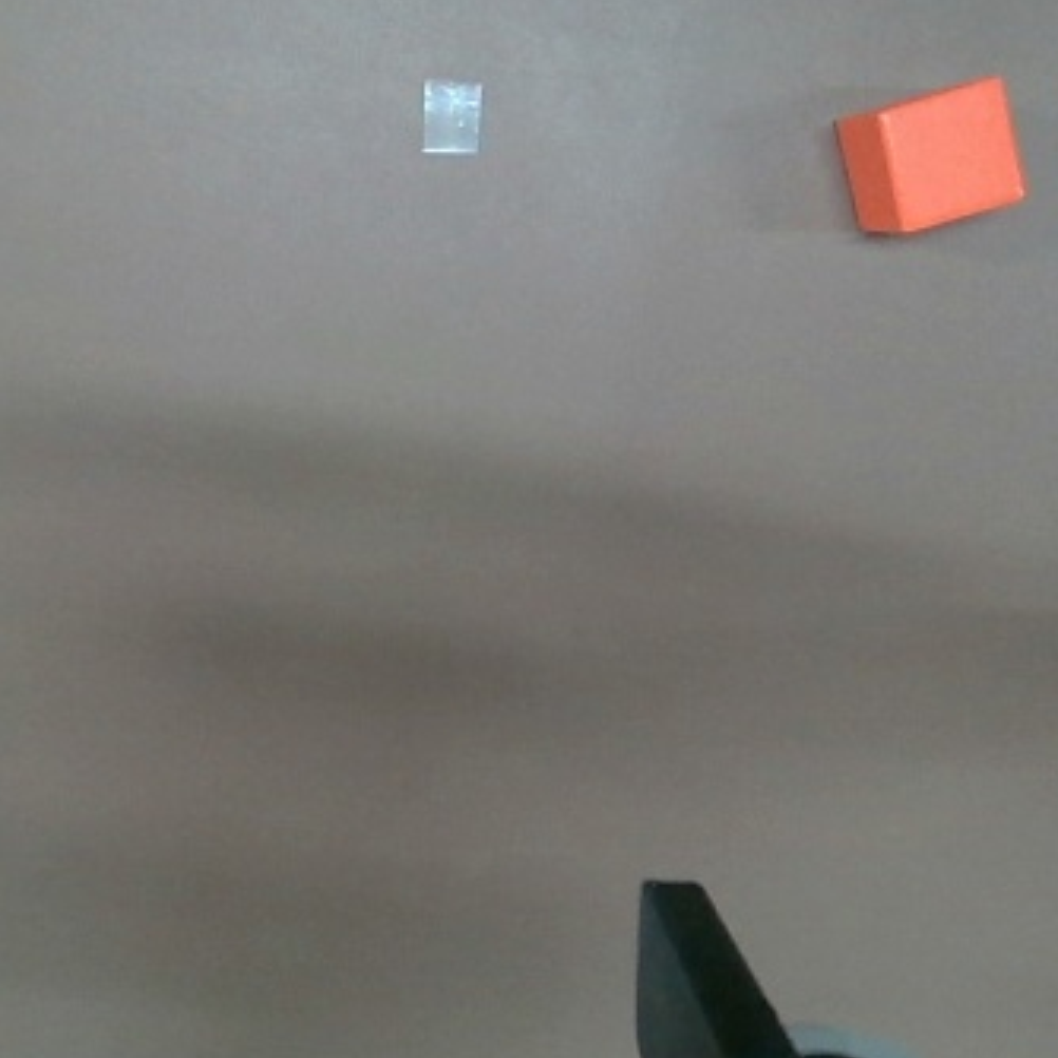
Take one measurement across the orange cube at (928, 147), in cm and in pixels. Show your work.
Physical size ≈ 5.0 cm
Edge pixels: (915, 99), (948, 221)
Size in pixels = sqrt((948 - 915)^2 + (221 - 99)^2) = 126 px
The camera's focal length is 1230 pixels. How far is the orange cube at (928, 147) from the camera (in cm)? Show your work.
Depth = focal length * physical size / size in pixels = 1230 * 5.0 / 126 = 48.8 cm
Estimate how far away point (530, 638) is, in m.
0.571
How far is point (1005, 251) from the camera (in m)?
0.533
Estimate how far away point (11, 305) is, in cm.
55.2
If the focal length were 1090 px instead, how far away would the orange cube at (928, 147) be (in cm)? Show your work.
Depth = focal length * physical size / size in pixels = 1090 * 5.0 / 126 = 43.3 cm
